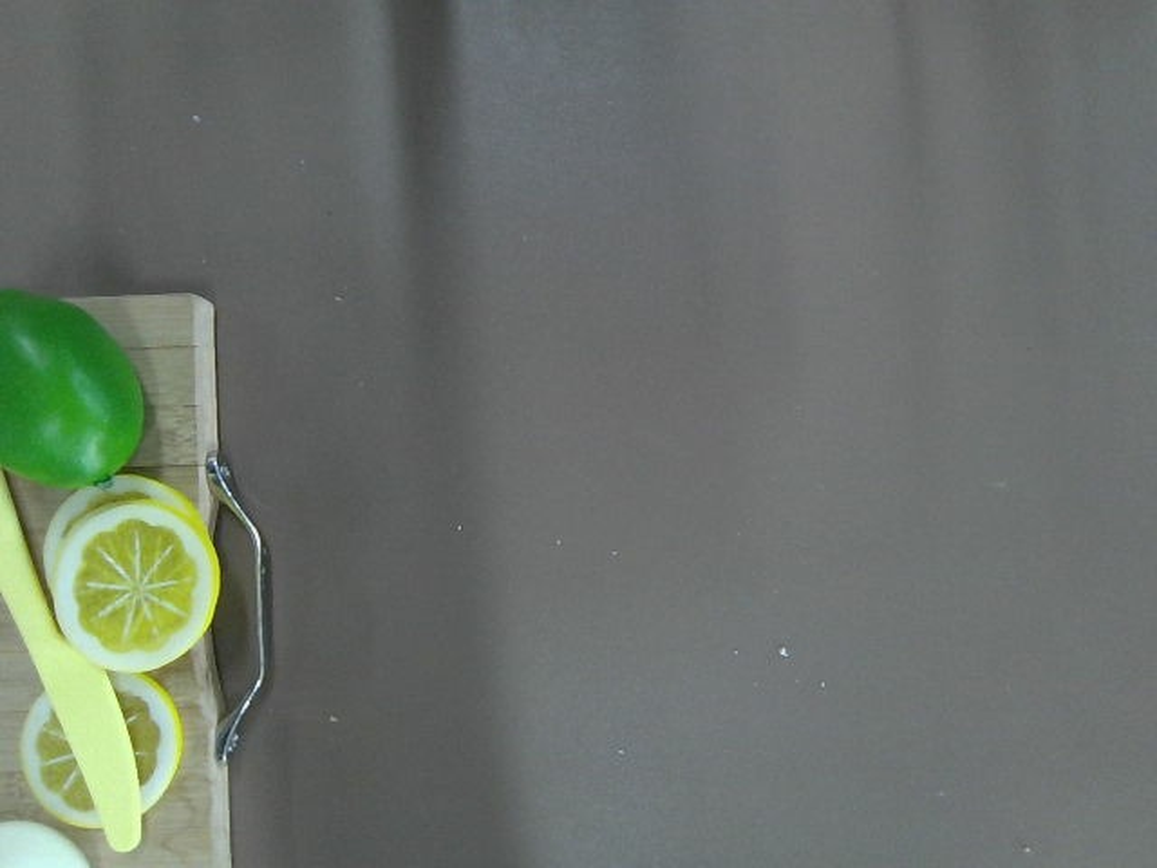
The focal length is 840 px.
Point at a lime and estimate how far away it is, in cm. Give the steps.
Pixel: (64, 387)
Edge pixels: (73, 304), (73, 487)
Apparent size = 487 - 304 = 183 px
Real size ≈ 6.3 cm
Depth = focal length * real size / apparent size = 840 * 6.3 / 183 = 28.9 cm
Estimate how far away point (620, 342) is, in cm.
33.3
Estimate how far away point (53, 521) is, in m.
0.305
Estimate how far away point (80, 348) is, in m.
0.278
